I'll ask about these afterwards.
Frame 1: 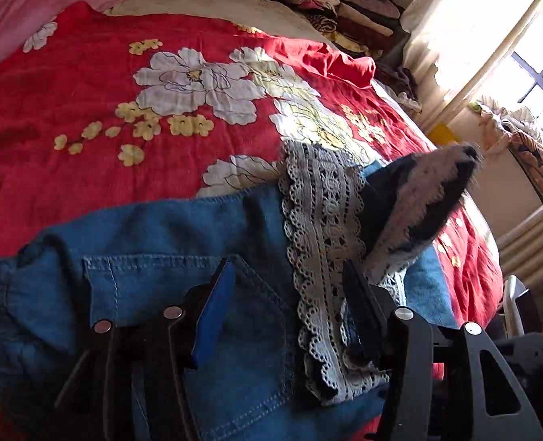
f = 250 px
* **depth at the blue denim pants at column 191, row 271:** 13 centimetres
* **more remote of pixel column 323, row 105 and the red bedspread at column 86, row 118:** pixel column 323, row 105
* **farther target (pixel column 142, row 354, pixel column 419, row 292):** pixel column 419, row 292
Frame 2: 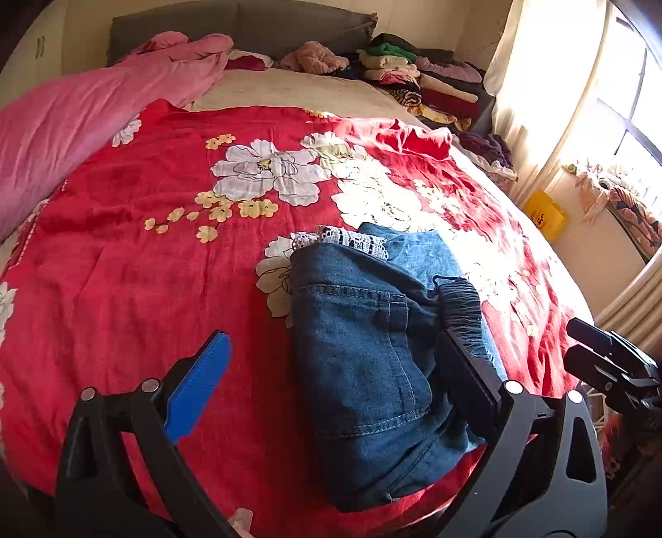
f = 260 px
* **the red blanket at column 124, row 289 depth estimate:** 17 centimetres
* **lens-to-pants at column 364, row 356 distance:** 14 centimetres
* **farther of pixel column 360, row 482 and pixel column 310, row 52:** pixel column 310, row 52
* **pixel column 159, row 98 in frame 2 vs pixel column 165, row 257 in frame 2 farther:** pixel column 159, row 98 in frame 2
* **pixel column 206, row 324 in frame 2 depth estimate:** 18 centimetres
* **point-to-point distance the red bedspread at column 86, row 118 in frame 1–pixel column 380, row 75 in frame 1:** 170 centimetres
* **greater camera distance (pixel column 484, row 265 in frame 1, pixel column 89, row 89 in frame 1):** pixel column 484, row 265 in frame 1
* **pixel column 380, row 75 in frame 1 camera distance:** 133 centimetres
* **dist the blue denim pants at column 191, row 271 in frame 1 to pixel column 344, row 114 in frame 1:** 35 centimetres
